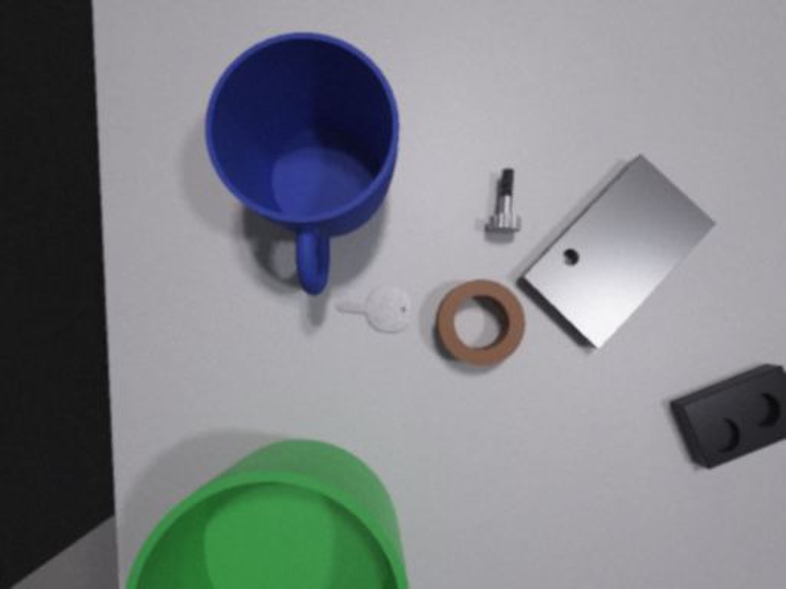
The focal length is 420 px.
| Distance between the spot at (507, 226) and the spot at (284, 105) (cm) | 14.6 centimetres |
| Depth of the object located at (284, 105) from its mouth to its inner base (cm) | 7.3 centimetres |
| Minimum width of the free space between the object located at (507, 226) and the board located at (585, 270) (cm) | 2.0 centimetres |
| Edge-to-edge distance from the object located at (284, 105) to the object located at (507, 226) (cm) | 6.4 centimetres |
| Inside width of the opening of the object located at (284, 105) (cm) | 8.3 centimetres |
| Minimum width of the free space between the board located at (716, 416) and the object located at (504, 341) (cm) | 10.4 centimetres |
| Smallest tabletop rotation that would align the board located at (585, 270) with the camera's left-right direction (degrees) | 46° |
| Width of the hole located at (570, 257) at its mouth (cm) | 1.1 centimetres |
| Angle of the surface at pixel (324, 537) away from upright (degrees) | 90° |
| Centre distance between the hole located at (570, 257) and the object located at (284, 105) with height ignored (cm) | 15.7 centimetres |
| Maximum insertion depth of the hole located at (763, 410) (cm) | 0.6 centimetres |
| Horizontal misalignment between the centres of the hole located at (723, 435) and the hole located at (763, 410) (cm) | 2.9 centimetres |
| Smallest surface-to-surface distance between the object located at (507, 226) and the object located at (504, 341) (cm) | 3.2 centimetres |
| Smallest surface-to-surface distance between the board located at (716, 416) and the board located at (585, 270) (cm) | 5.8 centimetres |
